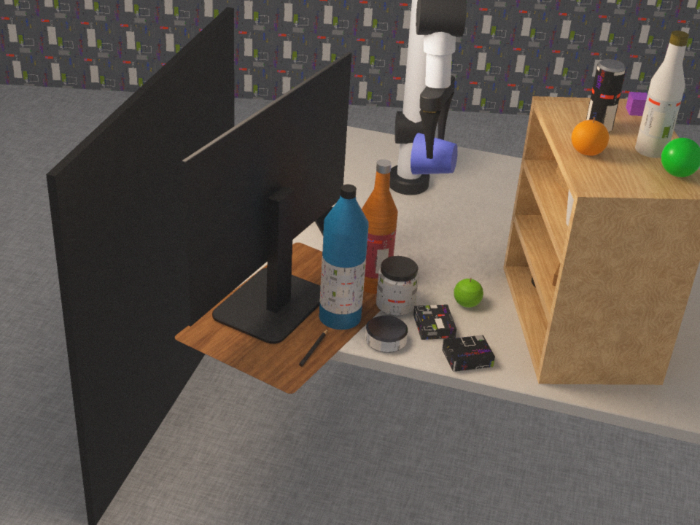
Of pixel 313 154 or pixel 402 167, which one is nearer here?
pixel 313 154

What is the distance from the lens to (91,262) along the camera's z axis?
230.3 cm

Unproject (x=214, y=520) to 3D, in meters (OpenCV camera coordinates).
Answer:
(-0.341, 0.652, 2.673)

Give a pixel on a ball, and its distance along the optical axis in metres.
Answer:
(681, 157), 1.862 metres

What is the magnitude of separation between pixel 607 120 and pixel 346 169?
0.867 m

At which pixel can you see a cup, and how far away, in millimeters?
(439, 160), 2118 millimeters

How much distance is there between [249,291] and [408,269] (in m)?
0.343

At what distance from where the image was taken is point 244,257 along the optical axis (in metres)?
2.043

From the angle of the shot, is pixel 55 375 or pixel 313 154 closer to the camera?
pixel 313 154

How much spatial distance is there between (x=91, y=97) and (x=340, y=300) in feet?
9.146

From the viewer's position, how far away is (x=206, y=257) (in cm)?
191.6

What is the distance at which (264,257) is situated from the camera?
2.116 meters

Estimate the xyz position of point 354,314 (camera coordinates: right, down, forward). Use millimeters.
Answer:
(8, 106, 2163)

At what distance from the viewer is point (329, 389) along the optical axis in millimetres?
3109

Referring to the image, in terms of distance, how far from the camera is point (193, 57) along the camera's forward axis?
2631 mm

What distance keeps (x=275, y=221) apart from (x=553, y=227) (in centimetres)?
53.5

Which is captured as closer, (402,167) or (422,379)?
(422,379)

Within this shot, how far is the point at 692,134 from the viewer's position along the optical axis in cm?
461.4

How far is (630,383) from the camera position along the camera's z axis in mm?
2083
